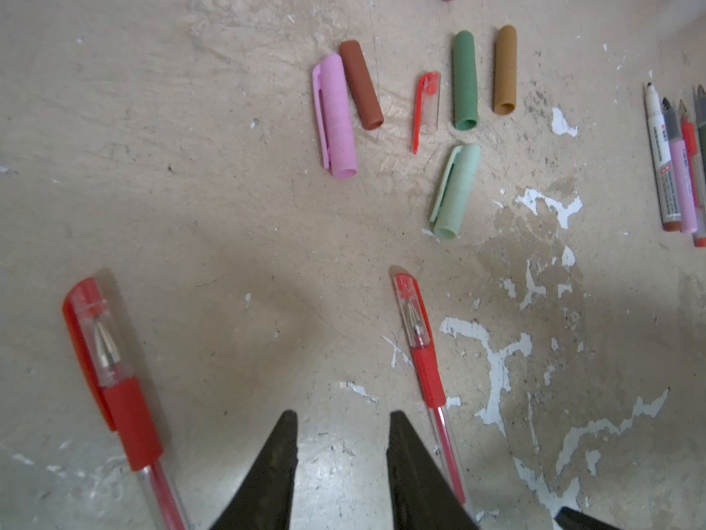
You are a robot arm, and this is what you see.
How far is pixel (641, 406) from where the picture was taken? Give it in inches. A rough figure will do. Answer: 9 in
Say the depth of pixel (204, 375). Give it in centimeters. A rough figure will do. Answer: 12 cm
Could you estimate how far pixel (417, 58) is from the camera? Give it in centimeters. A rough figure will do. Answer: 18 cm
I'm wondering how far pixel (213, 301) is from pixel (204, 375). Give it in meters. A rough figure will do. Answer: 0.03 m
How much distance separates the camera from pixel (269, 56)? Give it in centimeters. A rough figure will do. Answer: 14 cm
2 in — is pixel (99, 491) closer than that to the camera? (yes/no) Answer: No
